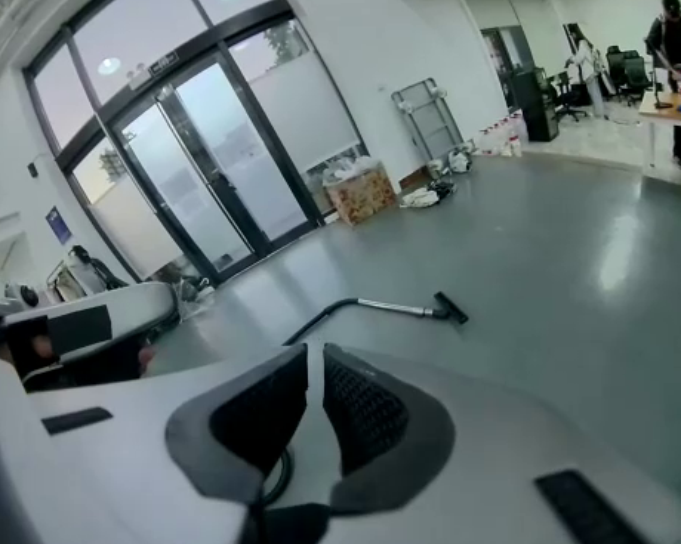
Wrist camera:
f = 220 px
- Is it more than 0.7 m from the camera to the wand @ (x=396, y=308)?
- Yes
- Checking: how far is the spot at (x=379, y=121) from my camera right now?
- 2.15 m
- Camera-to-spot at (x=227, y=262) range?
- 2.61 m
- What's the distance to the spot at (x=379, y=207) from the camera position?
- 2.37 m
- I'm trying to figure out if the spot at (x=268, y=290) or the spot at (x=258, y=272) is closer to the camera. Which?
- The spot at (x=268, y=290)
